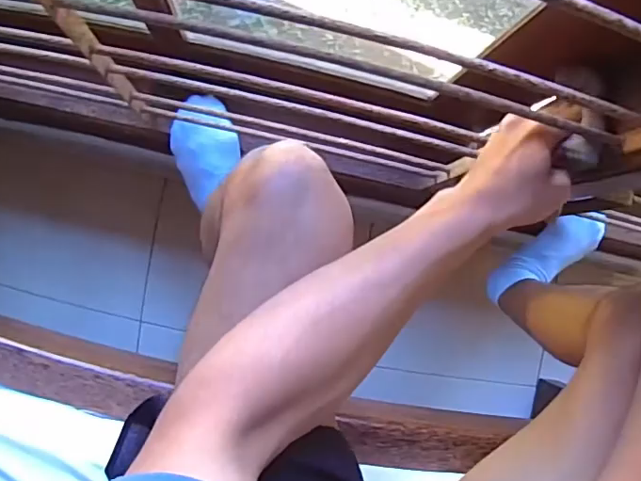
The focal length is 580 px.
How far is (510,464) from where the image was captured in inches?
18.34

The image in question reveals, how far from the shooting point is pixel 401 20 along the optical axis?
1775 mm

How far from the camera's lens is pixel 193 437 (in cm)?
29.2

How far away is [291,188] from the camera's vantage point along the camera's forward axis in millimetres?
402

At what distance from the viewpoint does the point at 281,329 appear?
0.338 meters

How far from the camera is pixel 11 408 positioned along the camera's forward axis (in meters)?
0.521

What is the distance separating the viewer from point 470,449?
57.3 centimetres

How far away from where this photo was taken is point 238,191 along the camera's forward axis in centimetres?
42.1

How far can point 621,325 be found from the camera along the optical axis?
0.456 metres

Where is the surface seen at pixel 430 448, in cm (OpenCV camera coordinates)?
(10.8, 22.1, 57.7)
